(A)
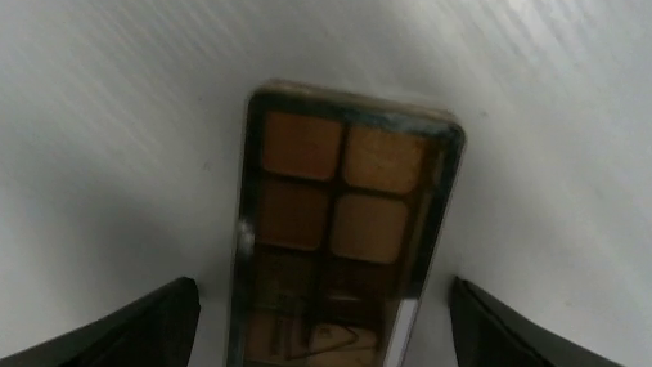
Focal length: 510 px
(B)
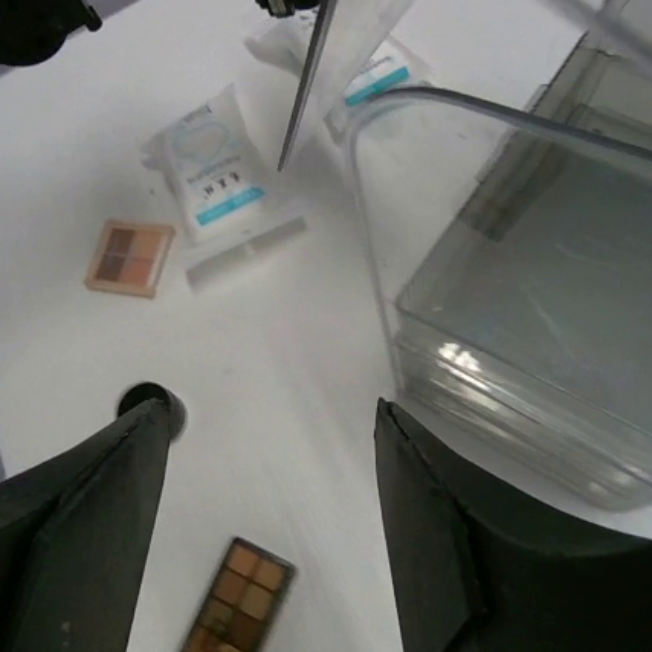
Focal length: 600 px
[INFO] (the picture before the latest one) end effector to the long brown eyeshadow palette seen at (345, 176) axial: 1.1 cm
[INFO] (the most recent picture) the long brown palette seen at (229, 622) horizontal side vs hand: left
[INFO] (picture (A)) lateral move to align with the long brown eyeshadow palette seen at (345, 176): right 0.6 cm
